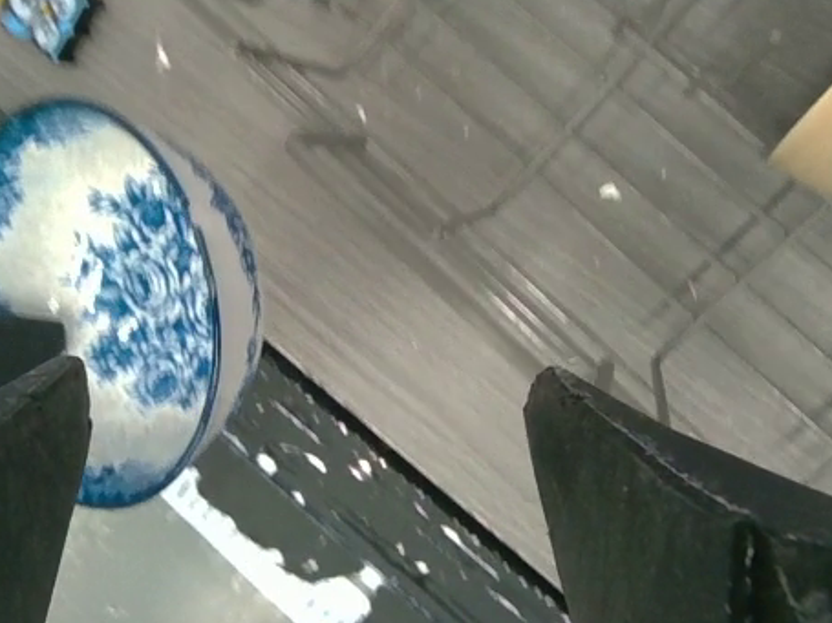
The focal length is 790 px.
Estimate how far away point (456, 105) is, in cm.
43.6
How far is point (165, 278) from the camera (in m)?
0.26
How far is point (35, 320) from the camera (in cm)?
26.3
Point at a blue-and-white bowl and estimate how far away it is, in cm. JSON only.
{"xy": [101, 236], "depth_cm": 26.7}
